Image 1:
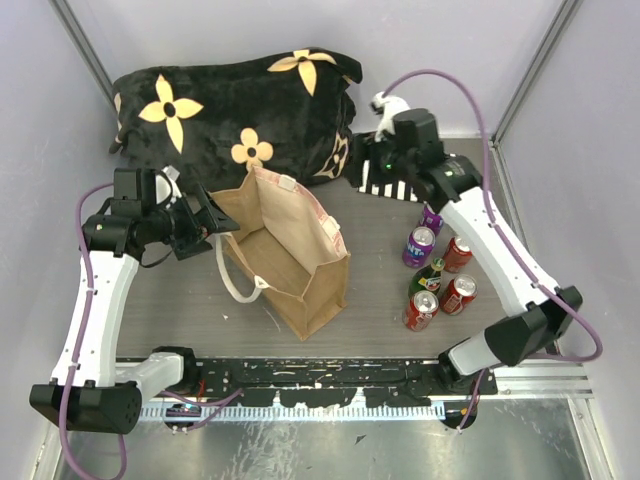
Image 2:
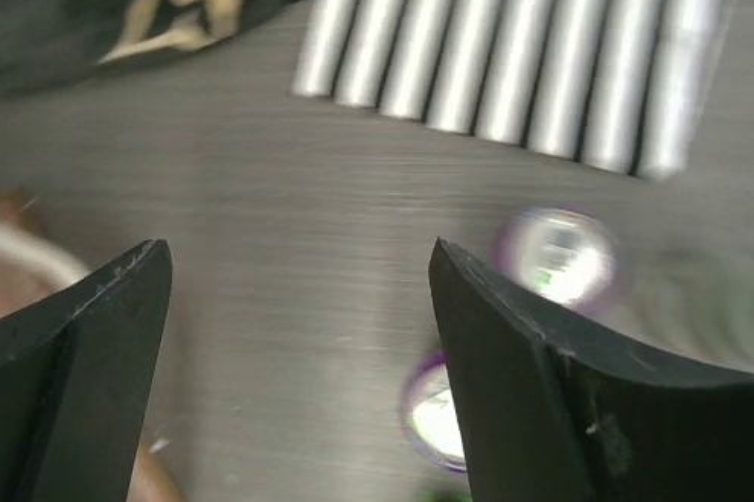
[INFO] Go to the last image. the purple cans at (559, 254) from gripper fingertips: 227 millimeters
